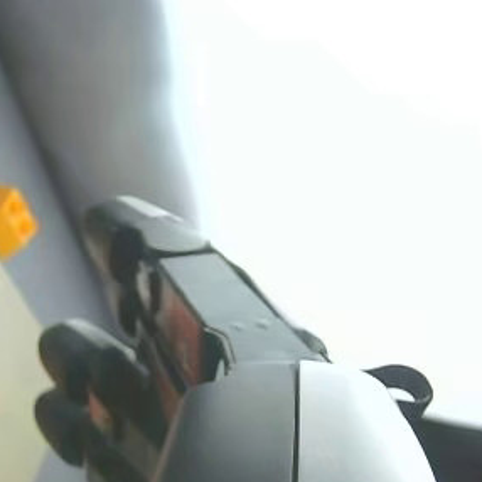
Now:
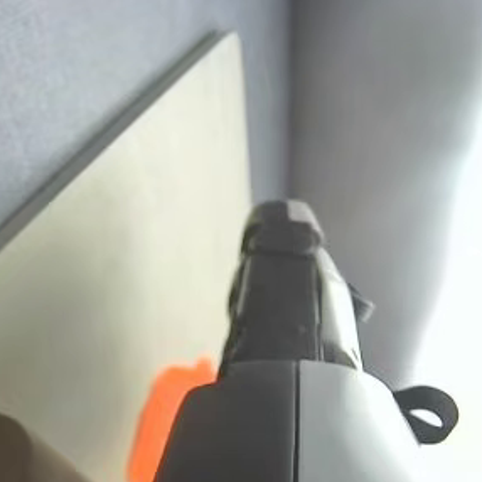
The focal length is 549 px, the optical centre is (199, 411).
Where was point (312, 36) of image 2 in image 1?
out of view
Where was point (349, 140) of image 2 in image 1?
[65, 75]
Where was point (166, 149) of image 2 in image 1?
out of view
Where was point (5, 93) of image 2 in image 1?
out of view
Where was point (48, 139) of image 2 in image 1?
out of view
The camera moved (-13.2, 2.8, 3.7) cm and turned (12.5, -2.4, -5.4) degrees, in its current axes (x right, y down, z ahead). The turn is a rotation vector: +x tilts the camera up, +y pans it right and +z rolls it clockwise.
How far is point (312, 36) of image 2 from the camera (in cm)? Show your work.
In image 1: out of view, so can't triangulate
Estimated depth ≈ 27.6 cm
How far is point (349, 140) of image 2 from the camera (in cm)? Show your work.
In image 1: (65, 75)
Lens distortion: too large to triangulate
Estimated depth ≈ 30.4 cm
